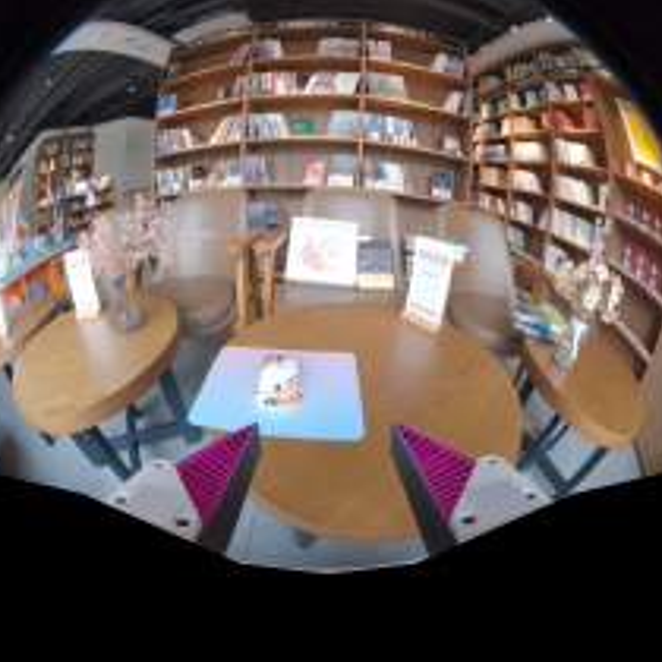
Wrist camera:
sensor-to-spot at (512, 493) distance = 2.7 inches
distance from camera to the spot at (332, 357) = 20.8 inches
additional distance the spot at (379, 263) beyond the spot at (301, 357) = 23.5 inches
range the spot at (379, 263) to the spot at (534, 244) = 94.9 inches
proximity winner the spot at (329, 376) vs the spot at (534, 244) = The spot at (329, 376)
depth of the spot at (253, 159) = 67.1 inches
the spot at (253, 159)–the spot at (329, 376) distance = 75.3 inches
